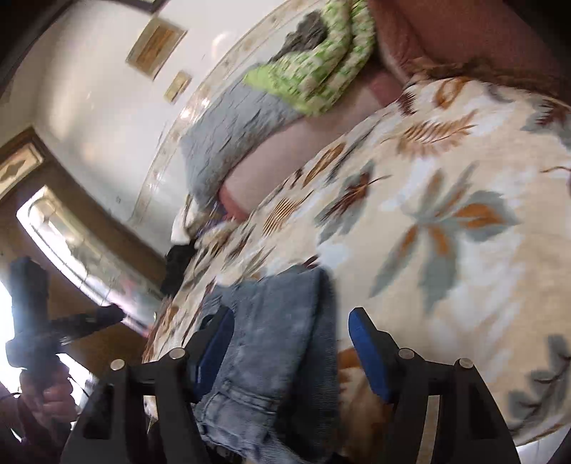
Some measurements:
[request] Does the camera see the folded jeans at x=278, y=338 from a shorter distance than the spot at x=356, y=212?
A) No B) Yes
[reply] B
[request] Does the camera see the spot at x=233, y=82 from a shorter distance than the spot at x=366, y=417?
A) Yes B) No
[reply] B
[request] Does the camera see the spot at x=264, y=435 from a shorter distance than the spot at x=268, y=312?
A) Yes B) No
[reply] A
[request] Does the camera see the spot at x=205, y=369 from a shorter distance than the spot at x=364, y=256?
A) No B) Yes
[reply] B
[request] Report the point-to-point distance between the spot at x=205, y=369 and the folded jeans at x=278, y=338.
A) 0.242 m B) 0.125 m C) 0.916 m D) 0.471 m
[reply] B
